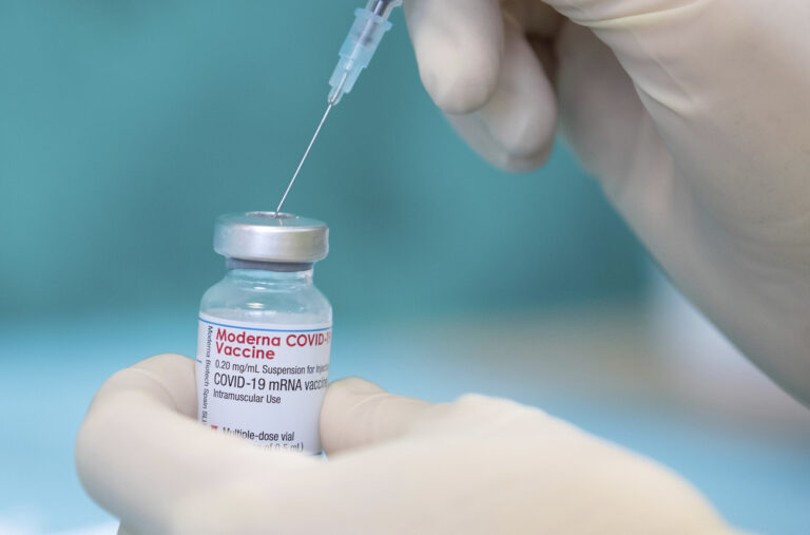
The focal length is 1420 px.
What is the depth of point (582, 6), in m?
0.274
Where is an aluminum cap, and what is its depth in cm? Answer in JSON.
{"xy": [270, 237], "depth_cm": 24.9}
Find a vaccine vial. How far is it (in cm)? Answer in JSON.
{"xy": [266, 332], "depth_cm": 24.7}
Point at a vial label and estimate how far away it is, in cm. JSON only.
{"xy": [263, 381], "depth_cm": 24.9}
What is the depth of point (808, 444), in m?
0.394
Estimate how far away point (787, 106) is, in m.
0.267
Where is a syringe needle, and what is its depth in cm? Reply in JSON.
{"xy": [303, 159], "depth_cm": 27.3}
